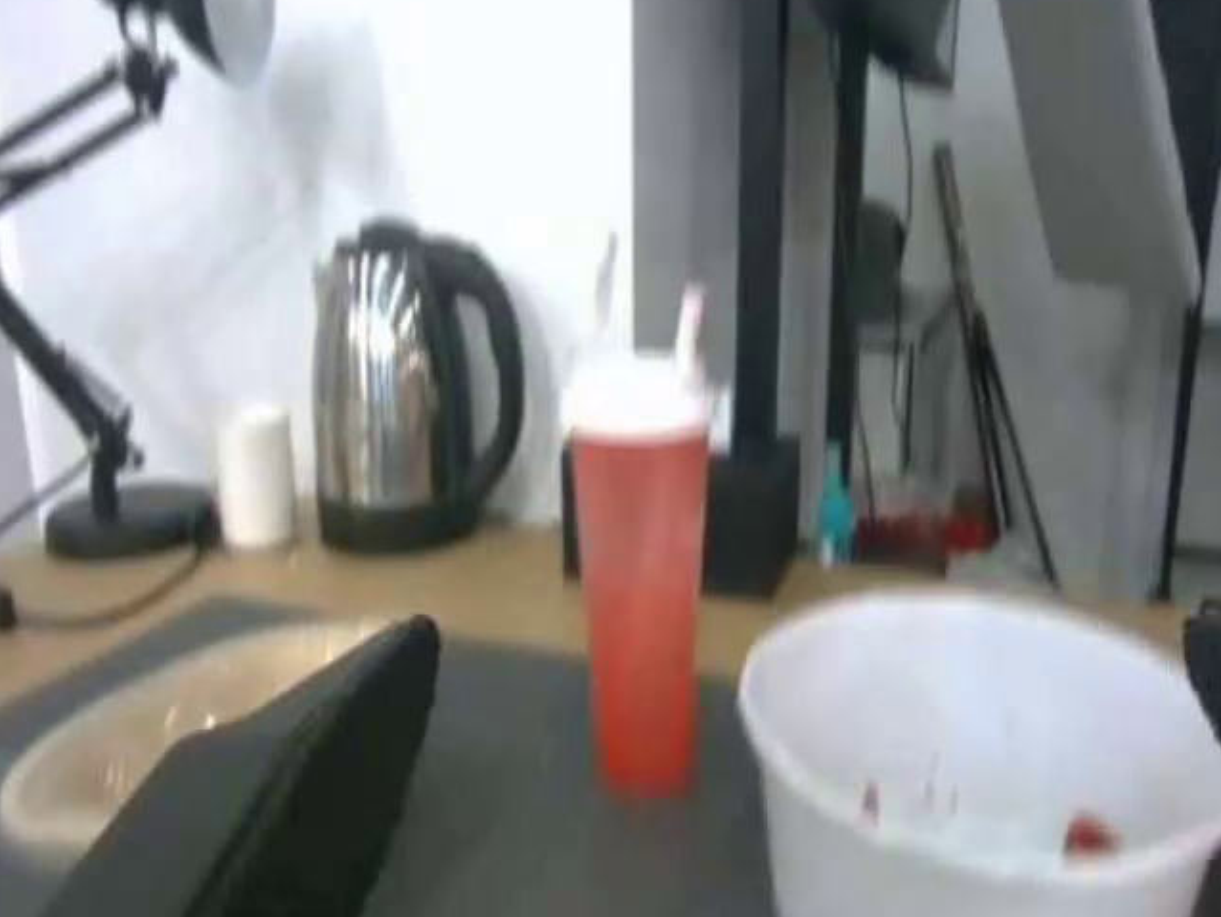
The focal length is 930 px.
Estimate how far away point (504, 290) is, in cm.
90.3
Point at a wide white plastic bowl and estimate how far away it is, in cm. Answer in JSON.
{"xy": [932, 732], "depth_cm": 55.0}
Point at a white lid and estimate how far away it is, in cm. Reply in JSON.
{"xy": [626, 397], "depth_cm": 49.8}
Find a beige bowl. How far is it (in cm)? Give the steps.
Position in the image: (83, 770)
Edge pixels: (2, 840), (287, 626)
Size in the image = √((287 - 2)² + (840 - 626)²) = 356 px
Actual size ≈ 18.7 cm
Depth = focal length × actual size / size in the image = 930 × 18.7 / 356 = 48.9 cm
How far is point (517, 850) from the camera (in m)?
0.509
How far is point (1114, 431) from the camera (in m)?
2.891
